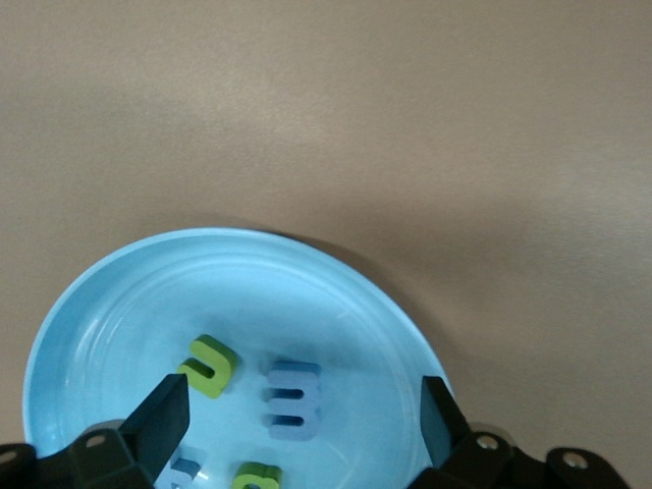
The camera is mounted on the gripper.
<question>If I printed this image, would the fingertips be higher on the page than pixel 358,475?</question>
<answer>Yes.</answer>
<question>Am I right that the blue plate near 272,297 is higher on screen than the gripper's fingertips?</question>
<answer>Yes.</answer>
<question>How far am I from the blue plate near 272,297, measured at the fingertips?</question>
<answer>The distance separating the blue plate near 272,297 from the fingertips is 46 mm.</answer>
